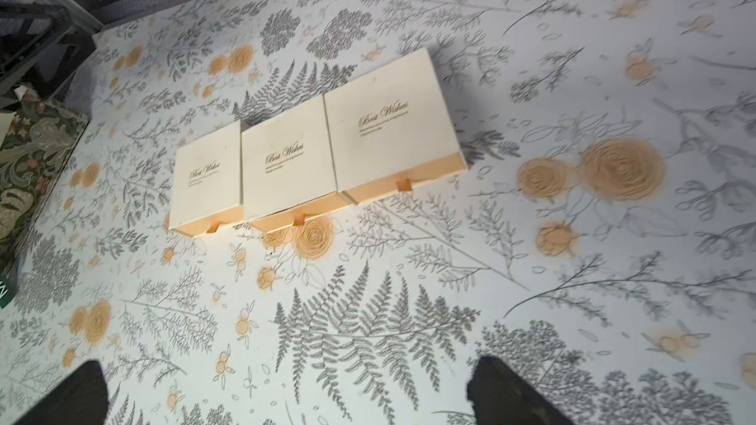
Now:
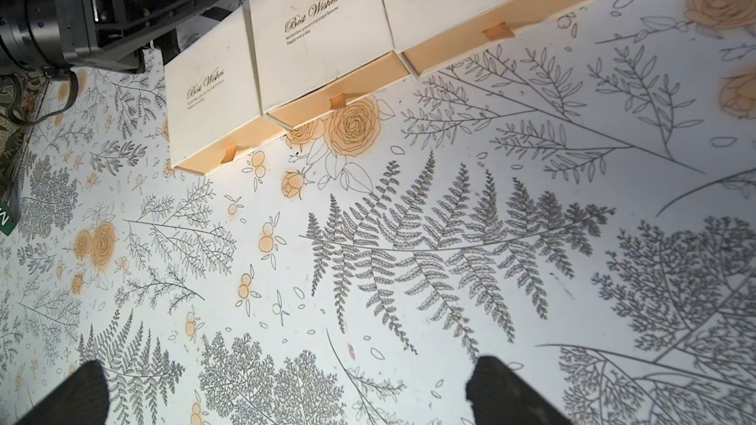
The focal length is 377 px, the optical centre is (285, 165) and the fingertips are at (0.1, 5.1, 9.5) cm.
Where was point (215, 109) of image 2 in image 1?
[209, 192]
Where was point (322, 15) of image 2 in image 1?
[291, 157]
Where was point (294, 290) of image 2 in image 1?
[261, 367]
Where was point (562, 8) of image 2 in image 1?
[446, 173]
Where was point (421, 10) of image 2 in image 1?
[356, 165]
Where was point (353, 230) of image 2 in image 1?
[310, 318]
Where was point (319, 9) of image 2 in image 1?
[290, 151]
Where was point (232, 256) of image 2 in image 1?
[213, 336]
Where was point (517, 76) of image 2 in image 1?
[422, 211]
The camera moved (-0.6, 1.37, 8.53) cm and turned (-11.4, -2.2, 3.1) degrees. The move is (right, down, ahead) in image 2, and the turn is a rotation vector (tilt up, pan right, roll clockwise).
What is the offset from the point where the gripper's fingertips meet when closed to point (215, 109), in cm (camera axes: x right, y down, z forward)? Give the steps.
Same point in image 1: (209, 192)
Lens distortion: small, but non-square pixels can throw off triangulation
Estimated depth ≈ 27.7 cm
Right of the camera ≈ -5.2 cm
Down from the camera ≈ -3.8 cm
Offset = (right, down, depth) - fingertips = (-5.2, -3.8, 27.7) - (0.1, 5.1, 9.5) = (-5.3, -8.9, 18.2) cm
Would closing now pinch that exact spot? no
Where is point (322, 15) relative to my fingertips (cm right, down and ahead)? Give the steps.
Same point in image 1: (291, 157)
Lens distortion: small, but non-square pixels can throw off triangulation
Estimated depth ≈ 23.2 cm
Right of the camera ≈ 2.2 cm
Down from the camera ≈ -8.6 cm
Offset = (right, down, depth) - fingertips = (2.2, -8.6, 23.2) - (0.1, 5.1, 9.5) = (2.1, -13.7, 13.7) cm
Would closing now pinch that exact spot? no
